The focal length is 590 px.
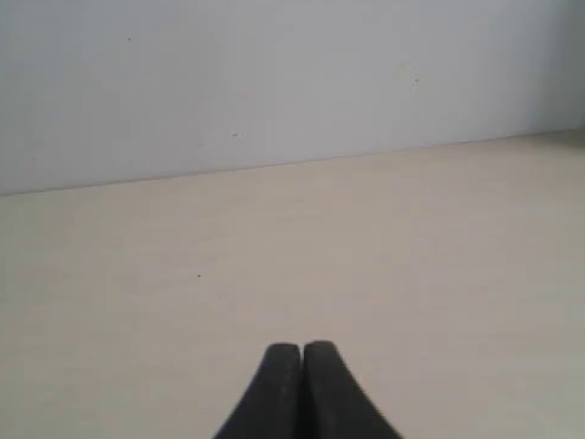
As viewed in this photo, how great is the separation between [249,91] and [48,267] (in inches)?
10.59

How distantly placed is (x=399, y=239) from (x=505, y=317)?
12.8 cm

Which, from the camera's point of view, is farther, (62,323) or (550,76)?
(550,76)

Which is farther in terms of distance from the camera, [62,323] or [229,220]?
[229,220]

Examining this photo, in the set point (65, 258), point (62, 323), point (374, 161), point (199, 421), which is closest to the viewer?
point (199, 421)

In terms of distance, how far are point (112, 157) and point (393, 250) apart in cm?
35.6

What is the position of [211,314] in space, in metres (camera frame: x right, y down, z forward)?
(-0.063, 0.074, 0.463)

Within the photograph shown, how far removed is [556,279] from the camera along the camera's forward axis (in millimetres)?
448

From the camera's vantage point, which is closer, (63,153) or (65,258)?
(65,258)

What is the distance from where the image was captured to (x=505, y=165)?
618mm

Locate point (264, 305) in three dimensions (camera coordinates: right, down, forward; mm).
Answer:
(-22, 67, 464)

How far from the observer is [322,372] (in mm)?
101

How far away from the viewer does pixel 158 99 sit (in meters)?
0.646

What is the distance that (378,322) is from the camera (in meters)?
0.430

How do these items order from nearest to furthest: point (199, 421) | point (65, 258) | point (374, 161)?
point (199, 421), point (65, 258), point (374, 161)

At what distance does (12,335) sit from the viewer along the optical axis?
471 millimetres

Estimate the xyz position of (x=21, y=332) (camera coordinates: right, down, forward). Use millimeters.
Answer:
(-215, 89, 474)

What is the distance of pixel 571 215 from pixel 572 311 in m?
0.136

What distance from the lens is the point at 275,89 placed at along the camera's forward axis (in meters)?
0.637

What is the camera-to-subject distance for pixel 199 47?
61.4 cm

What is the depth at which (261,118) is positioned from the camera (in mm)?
655

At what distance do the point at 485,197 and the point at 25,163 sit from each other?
0.508 metres

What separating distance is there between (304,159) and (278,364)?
58.4 cm
